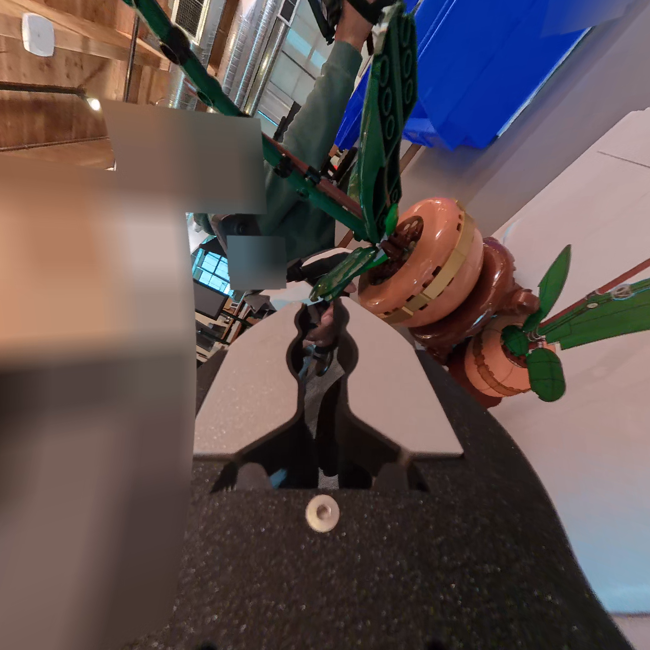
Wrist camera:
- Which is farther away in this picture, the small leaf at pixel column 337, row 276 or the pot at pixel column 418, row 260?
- The small leaf.
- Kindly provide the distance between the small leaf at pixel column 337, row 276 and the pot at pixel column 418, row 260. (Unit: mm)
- Around 53 millimetres.
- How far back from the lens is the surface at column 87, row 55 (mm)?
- Around 2997 millimetres.
